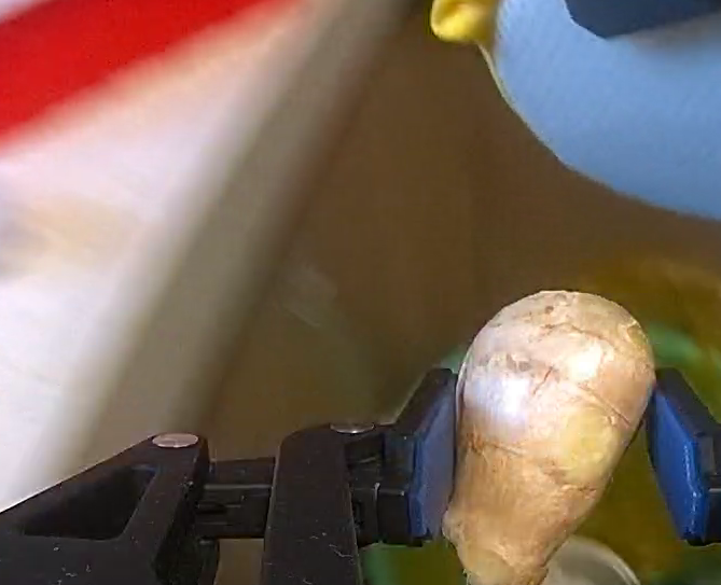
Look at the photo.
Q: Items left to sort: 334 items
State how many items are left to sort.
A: There are 334 items left to sort.
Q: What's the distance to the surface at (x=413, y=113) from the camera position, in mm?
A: approximately 473 mm
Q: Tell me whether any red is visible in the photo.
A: Yes, there is.
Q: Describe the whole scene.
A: A black gripper with blue pads holds a pale tan, knobbly item that looks like a piece of ginger root. Behind it is a blurry brown area, with a red and white surface on the left and a rounded light blue object with a bit of yellow at the upper right.
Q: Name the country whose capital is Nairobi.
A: Kenya
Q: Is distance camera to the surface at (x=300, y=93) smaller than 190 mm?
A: no
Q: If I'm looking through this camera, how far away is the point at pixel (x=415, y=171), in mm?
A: approximately 499 mm
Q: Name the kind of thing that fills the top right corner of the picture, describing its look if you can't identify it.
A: A rounded light blue object
